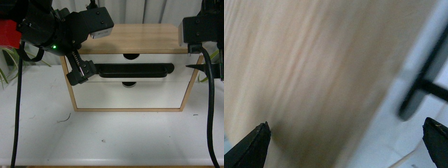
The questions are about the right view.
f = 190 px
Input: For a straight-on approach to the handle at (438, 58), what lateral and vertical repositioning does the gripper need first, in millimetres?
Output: Right: 43mm / up: 35mm
